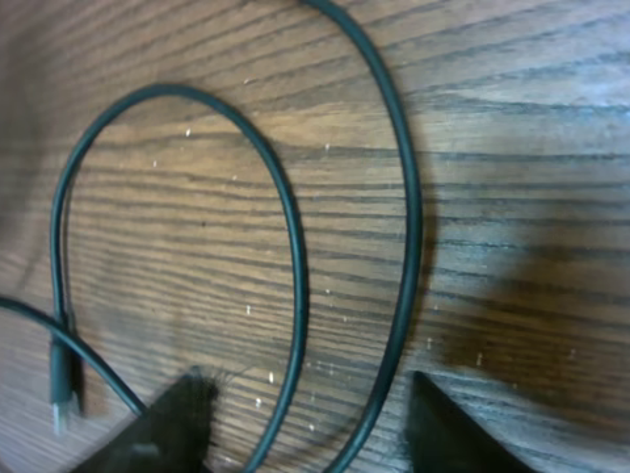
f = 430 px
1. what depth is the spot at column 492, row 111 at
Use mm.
103 millimetres, roughly.
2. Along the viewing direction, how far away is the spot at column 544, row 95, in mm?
It's about 97 millimetres away.
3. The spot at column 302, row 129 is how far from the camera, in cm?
Estimated at 12.8 centimetres.
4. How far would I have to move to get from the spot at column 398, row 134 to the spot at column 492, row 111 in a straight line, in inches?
Straight line: 0.9 inches.
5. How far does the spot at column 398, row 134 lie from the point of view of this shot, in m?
Approximately 0.113 metres.
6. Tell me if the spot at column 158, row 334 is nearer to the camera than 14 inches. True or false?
True.
